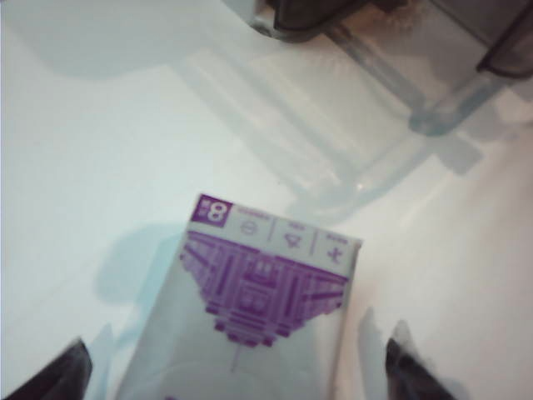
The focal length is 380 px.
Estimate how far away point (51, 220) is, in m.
0.137
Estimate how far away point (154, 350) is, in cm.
9.5
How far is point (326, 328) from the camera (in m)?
0.103
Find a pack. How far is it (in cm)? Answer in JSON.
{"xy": [250, 316], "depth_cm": 10.2}
